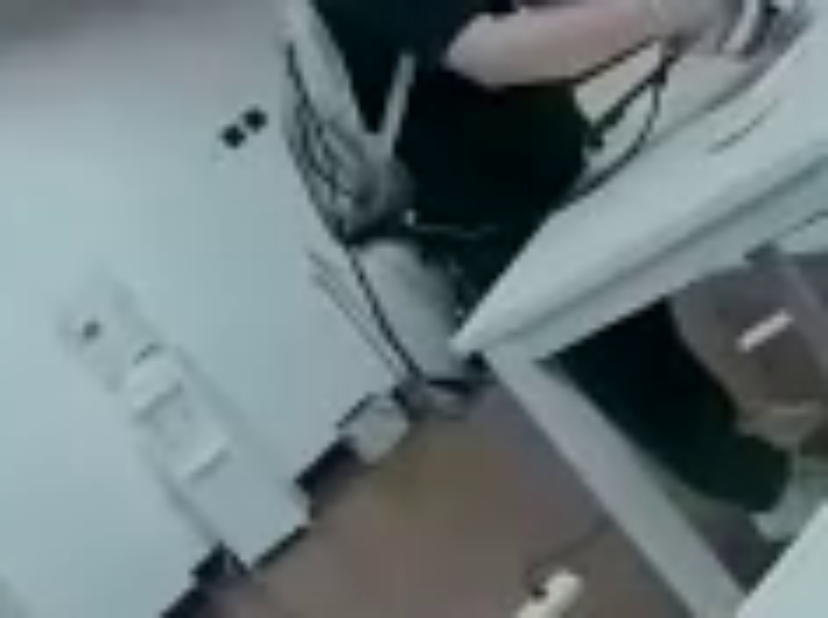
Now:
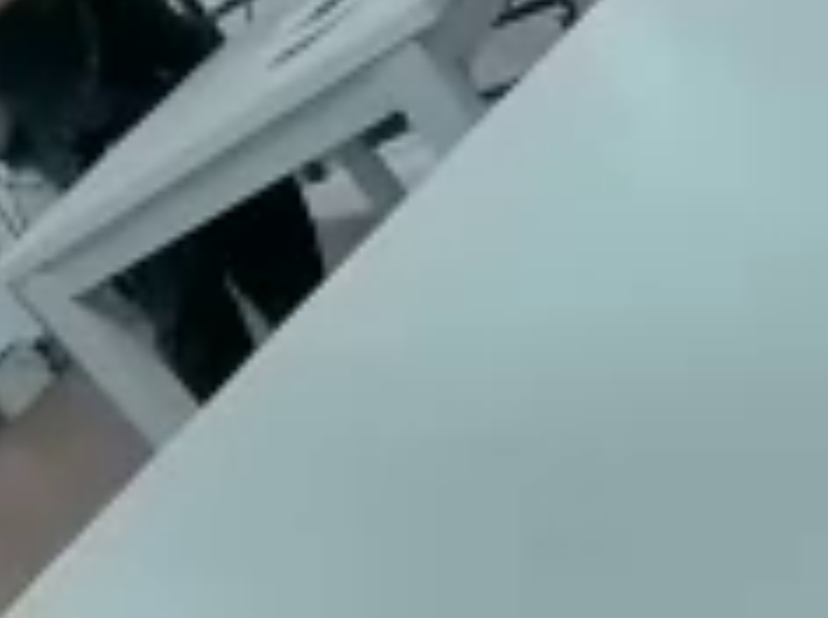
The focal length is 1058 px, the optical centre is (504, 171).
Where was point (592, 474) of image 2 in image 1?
out of view
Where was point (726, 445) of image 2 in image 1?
out of view
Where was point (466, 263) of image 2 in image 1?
out of view
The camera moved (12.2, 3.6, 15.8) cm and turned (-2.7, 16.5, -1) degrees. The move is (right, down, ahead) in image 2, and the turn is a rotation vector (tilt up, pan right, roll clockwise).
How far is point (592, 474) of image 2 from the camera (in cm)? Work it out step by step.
Same point in image 1: out of view, so can't triangulate
Depth ≈ 20.4 cm
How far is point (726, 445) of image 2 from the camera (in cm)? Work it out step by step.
Same point in image 1: out of view, so can't triangulate
Depth ≈ 18.7 cm
